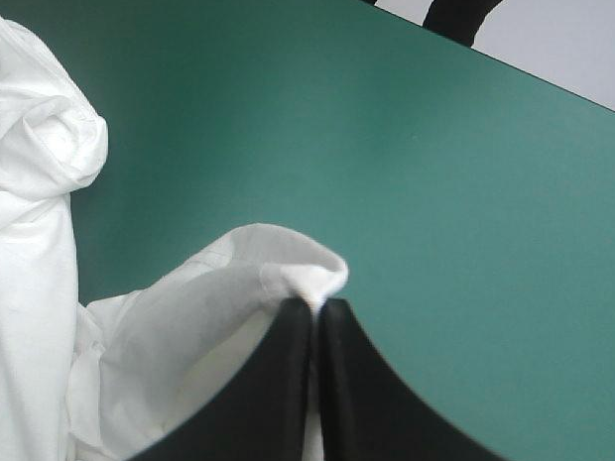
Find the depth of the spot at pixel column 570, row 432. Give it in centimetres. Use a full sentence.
Looking through the camera, the spot at pixel column 570, row 432 is about 40.1 cm away.
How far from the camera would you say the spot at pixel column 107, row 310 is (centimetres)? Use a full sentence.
From the viewpoint of this photo, the spot at pixel column 107, row 310 is 36.8 cm away.
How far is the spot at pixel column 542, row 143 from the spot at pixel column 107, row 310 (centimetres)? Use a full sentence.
From the spot at pixel column 542, row 143 to the spot at pixel column 107, row 310 it is 43.9 cm.
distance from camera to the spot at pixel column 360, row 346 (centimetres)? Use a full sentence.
The spot at pixel column 360, row 346 has a depth from the camera of 9.5 cm.
